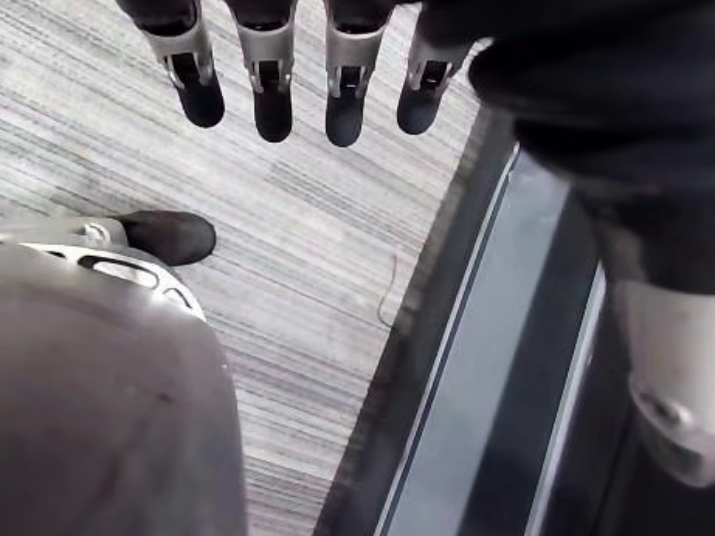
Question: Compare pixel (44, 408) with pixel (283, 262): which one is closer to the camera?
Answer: pixel (44, 408)

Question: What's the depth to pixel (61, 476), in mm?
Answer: 98

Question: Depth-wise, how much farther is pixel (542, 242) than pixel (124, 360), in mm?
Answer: 501

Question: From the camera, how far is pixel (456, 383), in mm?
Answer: 588

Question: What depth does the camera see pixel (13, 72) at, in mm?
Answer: 509

